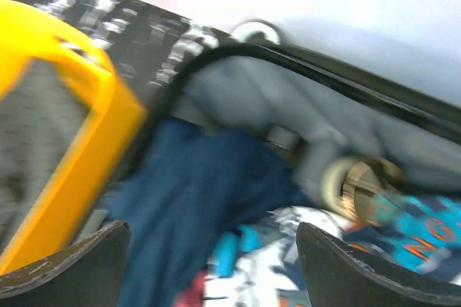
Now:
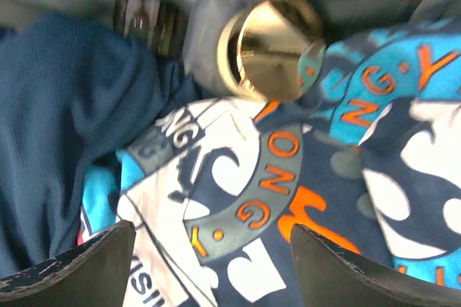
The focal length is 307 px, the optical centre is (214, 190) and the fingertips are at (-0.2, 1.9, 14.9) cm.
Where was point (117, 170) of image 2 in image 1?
[239, 237]
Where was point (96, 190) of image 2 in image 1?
[225, 246]
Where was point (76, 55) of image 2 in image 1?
[245, 157]
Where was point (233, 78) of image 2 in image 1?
[334, 198]
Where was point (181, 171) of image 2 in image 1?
[281, 251]
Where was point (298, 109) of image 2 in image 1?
[376, 232]
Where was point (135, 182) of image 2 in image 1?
[251, 249]
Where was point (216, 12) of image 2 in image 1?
[329, 152]
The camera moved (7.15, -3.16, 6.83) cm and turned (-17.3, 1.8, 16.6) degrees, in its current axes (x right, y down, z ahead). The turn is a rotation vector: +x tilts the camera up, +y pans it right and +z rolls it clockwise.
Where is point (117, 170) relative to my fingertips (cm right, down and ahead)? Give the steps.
Same point in image 1: (239, 237)
Lens distortion: small
With the camera's turn undone = (239, 237) rotated by (17.3, -1.8, -16.6) degrees = (228, 137)
Shift in x = 228 - 117 = 111 px
Pixels from centre = 228 - 214 = 14 px
Depth = (focal length * move right - pixels from centre * move ahead) / shift = (307 * 7.15 - 14 * 6.83) / 111 = (2195.05 - 95.62) / 111 = 2099.43 / 111 = 18.9 cm
Right of the camera = (x - centre x) * depth / focal length = (117 - 214) * 18.9 / 307 = -6.0 cm
Down from the camera = (y - centre y) * depth / focal length = (170 - 190) * 18.9 / 307 = -1.2 cm
Offset = (right, down, depth) - fingertips = (-6.0, -1.2, 18.9) - (-0.2, 1.9, 14.9) = (-5.8, -3.1, 4.0) cm
If I closed now, would that point be between the fingertips? no
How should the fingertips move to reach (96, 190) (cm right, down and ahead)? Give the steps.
Same point in image 1: (225, 246)
Lens distortion: small
With the camera's turn undone = (225, 246) rotated by (17.3, -1.8, -16.6) degrees = (217, 150)
Shift in x = 217 - 96 = 121 px
Pixels from centre = 217 - 214 = 3 px
Depth = (focal length * move right - pixels from centre * move ahead) / shift = (307 * 7.15 - 3 * 6.83) / 121 = (2195.05 - 20.49) / 121 = 2174.56 / 121 = 18.0 cm
Right of the camera = (x - centre x) * depth / focal length = (96 - 214) * 18.0 / 307 = -6.9 cm
Down from the camera = (y - centre y) * depth / focal length = (190 - 190) * 18.0 / 307 = 0.0 cm
Offset = (right, down, depth) - fingertips = (-6.9, 0.0, 18.0) - (-0.2, 1.9, 14.9) = (-6.7, -1.9, 3.1) cm
If I closed now, would that point be between the fingertips? no
